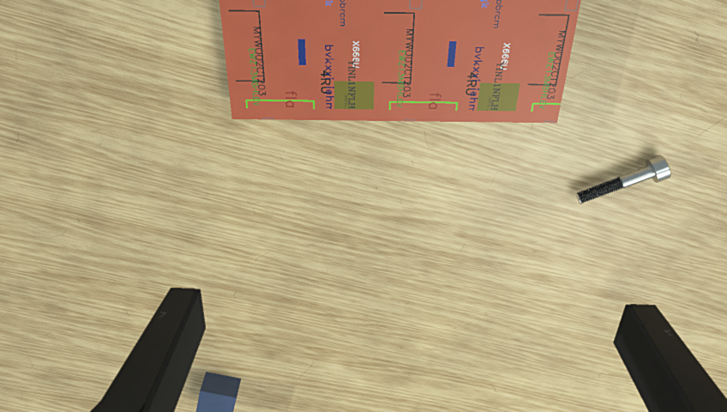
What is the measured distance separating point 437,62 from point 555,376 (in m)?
0.336

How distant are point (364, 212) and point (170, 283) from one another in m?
0.180

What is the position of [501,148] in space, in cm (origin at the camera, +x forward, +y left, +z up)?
(42.6, -10.3, 4.3)

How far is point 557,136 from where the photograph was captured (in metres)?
0.421

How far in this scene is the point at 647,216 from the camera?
0.456 meters

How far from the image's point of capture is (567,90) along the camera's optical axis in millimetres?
404

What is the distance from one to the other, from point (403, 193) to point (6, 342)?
1.274 feet

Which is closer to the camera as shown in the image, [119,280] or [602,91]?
[602,91]

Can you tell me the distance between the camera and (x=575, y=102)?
40.8cm

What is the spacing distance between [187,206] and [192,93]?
94mm

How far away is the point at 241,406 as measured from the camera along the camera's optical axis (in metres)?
0.566

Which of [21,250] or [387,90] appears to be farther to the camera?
[21,250]

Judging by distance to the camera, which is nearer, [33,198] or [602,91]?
[602,91]

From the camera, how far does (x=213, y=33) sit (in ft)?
1.258

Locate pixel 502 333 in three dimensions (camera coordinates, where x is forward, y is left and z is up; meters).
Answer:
(0.518, -0.126, -0.115)

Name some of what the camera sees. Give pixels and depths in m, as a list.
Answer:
- book [398, 59]: 0.373 m
- block [218, 393]: 0.524 m
- bolt [649, 172]: 0.421 m

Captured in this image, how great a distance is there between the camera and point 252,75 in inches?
14.90

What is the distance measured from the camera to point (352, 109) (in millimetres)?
390
